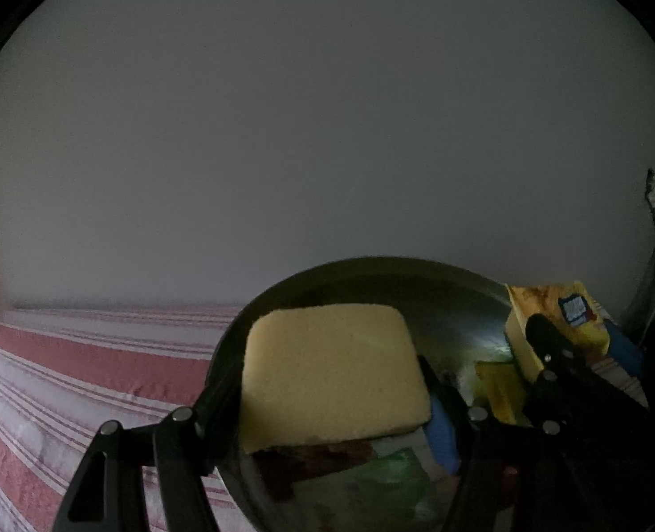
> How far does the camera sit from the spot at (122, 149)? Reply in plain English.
Measured from the camera, the spot at (122, 149) is 24.7 cm away.
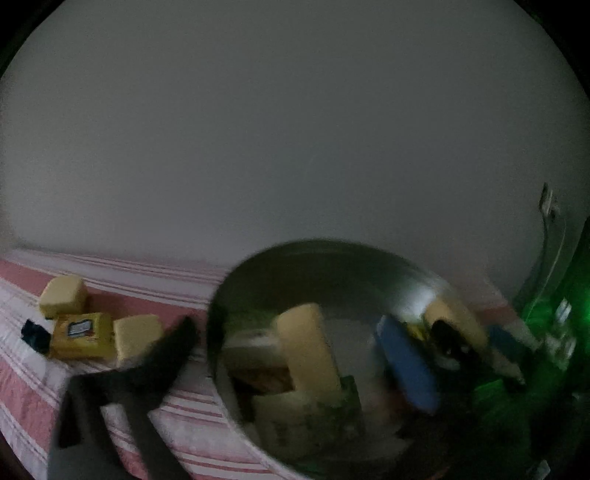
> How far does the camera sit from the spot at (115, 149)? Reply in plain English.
Measured from the camera, the spot at (115, 149) is 24.3 cm away.
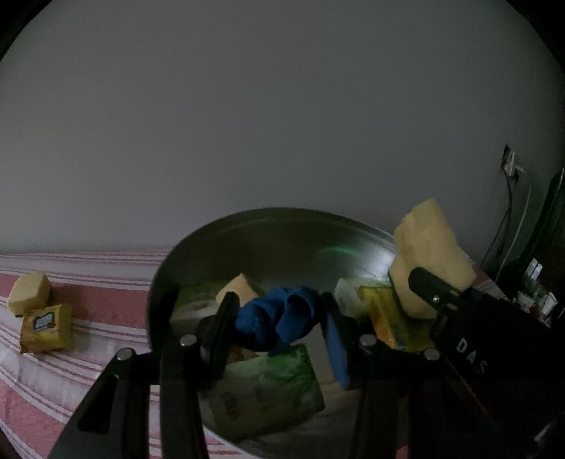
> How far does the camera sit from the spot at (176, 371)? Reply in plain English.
Measured from the camera, the spot at (176, 371) is 5.8 cm away.
